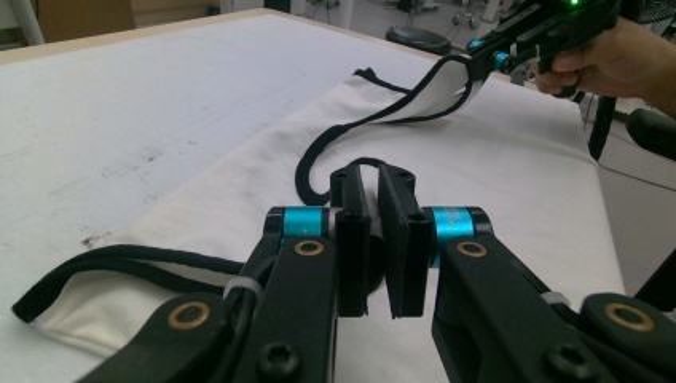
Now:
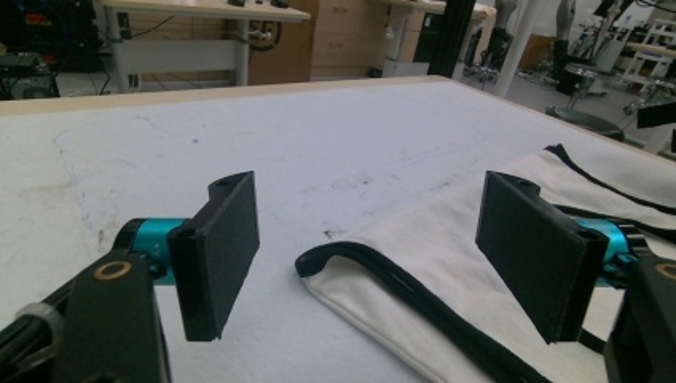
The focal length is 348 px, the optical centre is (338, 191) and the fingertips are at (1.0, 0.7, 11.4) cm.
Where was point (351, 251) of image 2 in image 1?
[98, 264]
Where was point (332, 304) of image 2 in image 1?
[80, 341]
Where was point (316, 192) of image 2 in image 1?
[77, 188]
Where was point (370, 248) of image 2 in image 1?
[130, 246]
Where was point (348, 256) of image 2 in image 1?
[98, 268]
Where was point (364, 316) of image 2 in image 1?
[122, 344]
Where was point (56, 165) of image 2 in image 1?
out of view
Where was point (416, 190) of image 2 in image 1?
[216, 153]
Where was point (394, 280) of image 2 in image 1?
[165, 274]
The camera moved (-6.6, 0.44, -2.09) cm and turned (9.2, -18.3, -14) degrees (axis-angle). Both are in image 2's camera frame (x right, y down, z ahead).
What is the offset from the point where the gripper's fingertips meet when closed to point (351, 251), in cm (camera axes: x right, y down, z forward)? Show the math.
Match in image 1: (98, 264)
Lens distortion: small
Corrected for the turn = (98, 264) rotated by (-9.2, 18.3, 14) degrees = (216, 267)
Disparity in x = 216 − 351 = -135 px
Pixels from centre = 216 − 338 = -122 px
Depth = (focal length × move right − pixels from centre × move ahead) ÷ disparity = (348 × (-6.6) − (-122) × (-2.09)) ÷ (-135) = (-2296.8 − 254.98) ÷ (-135) = -2551.78 ÷ (-135) = 18.9 cm
Right of the camera = (x − centre x) × depth ÷ focal length = (351 − 338) × 18.9 ÷ 348 = 0.7 cm
Down from the camera = (y − centre y) × depth ÷ focal length = (251 − 191) × 18.9 ÷ 348 = 3.3 cm
From the fingertips = (right, down, depth) − fingertips = (0.7, 3.3, 18.9) − (1.0, 0.7, 11.4) = (-0.3, 2.6, 7.5) cm
Between the fingers? no
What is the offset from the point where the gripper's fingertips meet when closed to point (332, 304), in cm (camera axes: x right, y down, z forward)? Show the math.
Match in image 1: (80, 341)
Lens distortion: small
Corrected for the turn = (80, 341) rotated by (-9.2, 18.3, 14) degrees = (182, 330)
Disparity in x = 182 − 332 = -150 px
Pixels from centre = 182 − 338 = -156 px
Depth = (focal length × move right − pixels from centre × move ahead) ÷ disparity = (348 × (-6.6) − (-156) × (-2.09)) ÷ (-150) = (-2296.8 − 326.04) ÷ (-150) = -2622.84 ÷ (-150) = 17.5 cm
Right of the camera = (x − centre x) × depth ÷ focal length = (332 − 338) × 17.5 ÷ 348 = -0.3 cm
Down from the camera = (y − centre y) × depth ÷ focal length = (304 − 191) × 17.5 ÷ 348 = 5.7 cm
From the fingertips = (right, down, depth) − fingertips = (-0.3, 5.7, 17.5) − (1.0, 0.7, 11.4) = (-1.3, 5.0, 6.1) cm
Between the fingers? no
